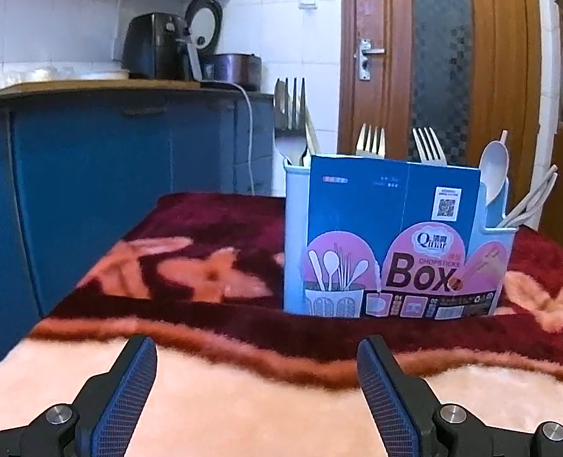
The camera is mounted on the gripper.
The white spoon located at (495,170) appears at a camera distance of 28.5 centimeters.
The wooden door located at (439,33) has a depth from the camera of 126.3 centimeters.
In this image, the depth of the light blue utensil holder located at (394,248) is roughly 24.5 centimeters.
The depth of the air fryer located at (155,45) is 106.3 centimeters.
